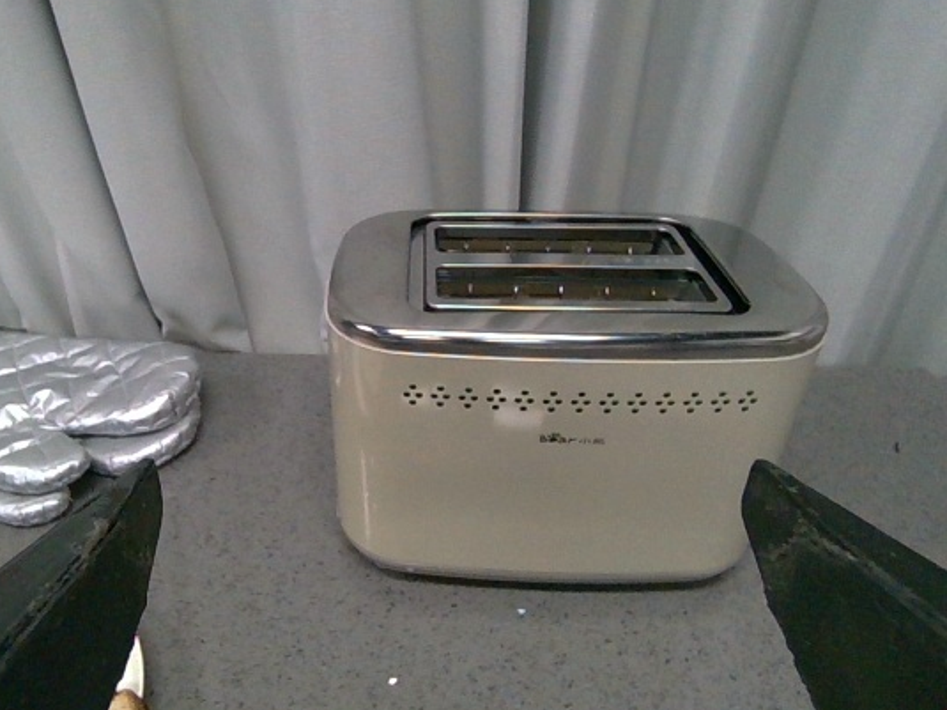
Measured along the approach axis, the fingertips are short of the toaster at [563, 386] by 19.3 cm.
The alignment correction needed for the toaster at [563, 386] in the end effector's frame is 7.6 cm right and 12.2 cm down.
